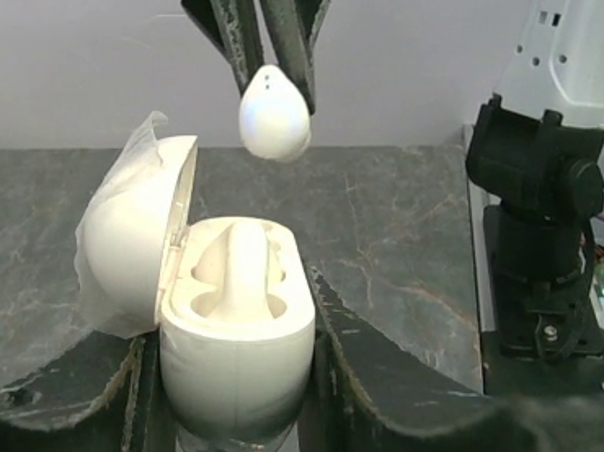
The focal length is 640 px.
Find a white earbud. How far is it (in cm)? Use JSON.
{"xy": [273, 111], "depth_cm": 13.8}
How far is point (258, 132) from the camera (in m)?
0.14
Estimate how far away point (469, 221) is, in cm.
61.6
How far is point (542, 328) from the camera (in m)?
0.46
